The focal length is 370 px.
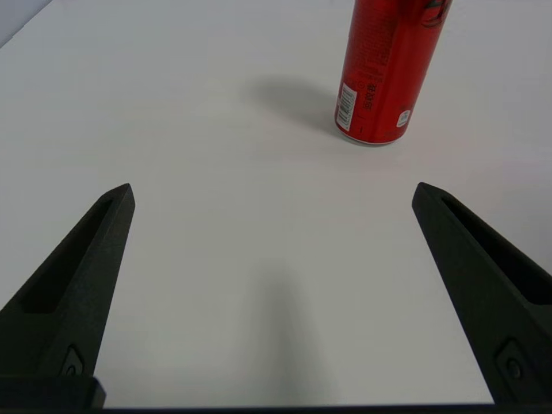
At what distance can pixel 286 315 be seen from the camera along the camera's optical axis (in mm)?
187

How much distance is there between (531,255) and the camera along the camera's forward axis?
22.3cm

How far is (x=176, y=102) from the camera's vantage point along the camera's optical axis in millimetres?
328

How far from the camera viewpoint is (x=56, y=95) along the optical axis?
12.99 inches

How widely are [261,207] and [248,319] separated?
79 millimetres

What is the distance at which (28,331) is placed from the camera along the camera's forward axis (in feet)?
0.214

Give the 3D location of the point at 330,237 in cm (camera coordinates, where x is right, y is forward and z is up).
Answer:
(3.2, 22.5, -1.8)

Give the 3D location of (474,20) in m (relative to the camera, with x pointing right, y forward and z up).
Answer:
(0.252, 0.490, 0.237)

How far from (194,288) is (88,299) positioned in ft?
0.382

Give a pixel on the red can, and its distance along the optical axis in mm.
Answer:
[386,69], 247 mm

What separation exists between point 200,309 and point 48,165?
6.70 inches

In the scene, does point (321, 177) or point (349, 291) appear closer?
point (349, 291)

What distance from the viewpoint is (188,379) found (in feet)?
0.530

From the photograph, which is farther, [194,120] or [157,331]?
[194,120]

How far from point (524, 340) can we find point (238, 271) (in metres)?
0.146

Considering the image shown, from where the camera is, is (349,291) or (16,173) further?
(16,173)

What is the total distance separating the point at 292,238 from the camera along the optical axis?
8.77 inches

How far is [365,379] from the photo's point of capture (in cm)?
16.7
